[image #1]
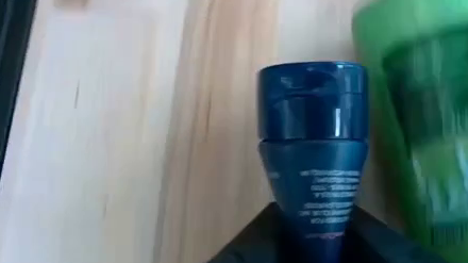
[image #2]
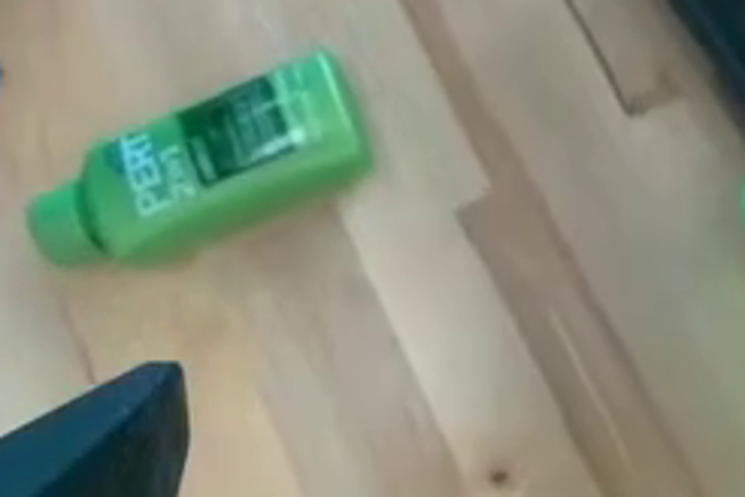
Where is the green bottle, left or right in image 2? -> left
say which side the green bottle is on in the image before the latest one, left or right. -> right
